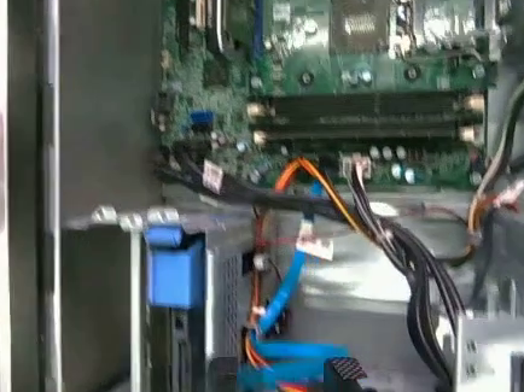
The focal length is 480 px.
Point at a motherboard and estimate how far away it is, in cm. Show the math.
Position in the image: (326, 25)
Edge pixels: (164, 38), (490, 45)
Span in pixels = sqrt((490 - 164)^2 + (45 - 38)^2) = 326 px
Real span ≈ 24.4 cm
Depth = focal length * real span / span in pixels = 480 * 24.4 / 326 = 35.9 cm
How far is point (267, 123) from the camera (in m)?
0.356
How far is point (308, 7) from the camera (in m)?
0.356
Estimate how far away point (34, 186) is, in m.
0.242
